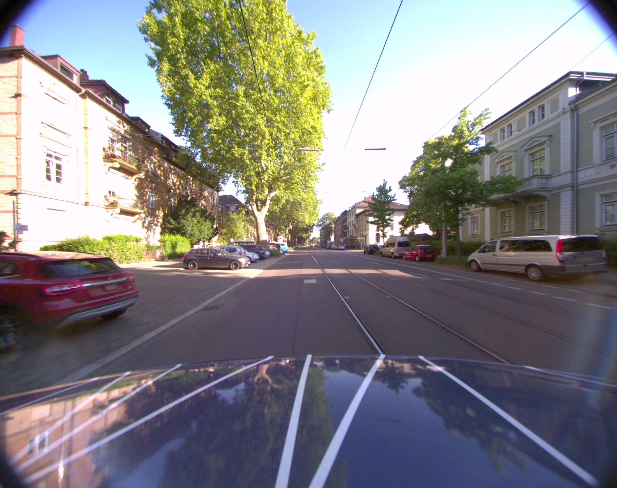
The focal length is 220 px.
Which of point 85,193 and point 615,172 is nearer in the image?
point 615,172

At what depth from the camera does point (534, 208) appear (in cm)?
1562

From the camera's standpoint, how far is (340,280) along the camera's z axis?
9.89 meters

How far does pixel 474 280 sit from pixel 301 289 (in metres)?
8.05

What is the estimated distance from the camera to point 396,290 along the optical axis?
7.56 m

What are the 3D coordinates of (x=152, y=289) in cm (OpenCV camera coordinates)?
(-612, 169, 846)

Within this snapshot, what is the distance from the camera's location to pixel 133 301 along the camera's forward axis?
15.4ft

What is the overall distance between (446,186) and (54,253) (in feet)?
77.6

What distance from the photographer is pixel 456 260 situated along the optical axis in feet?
49.9

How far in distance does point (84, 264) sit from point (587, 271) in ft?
50.1

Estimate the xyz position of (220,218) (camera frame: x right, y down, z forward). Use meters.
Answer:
(-17.70, -5.52, 42.83)

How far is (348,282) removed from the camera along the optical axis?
950cm

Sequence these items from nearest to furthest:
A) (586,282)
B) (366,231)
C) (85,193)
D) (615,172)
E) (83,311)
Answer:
1. (83,311)
2. (586,282)
3. (615,172)
4. (85,193)
5. (366,231)

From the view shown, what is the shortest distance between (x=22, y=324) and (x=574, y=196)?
22977mm

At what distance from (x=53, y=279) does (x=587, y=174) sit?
75.1 ft

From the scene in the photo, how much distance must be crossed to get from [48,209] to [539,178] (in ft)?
106

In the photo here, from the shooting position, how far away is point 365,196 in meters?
76.3

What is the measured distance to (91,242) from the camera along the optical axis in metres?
13.4

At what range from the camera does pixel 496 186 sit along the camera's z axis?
14788mm

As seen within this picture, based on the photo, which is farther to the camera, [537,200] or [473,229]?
[473,229]

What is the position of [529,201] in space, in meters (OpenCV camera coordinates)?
(15.93, -3.23, 15.73)

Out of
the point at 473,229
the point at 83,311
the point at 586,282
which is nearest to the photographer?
the point at 83,311

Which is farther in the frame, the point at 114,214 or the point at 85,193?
the point at 114,214
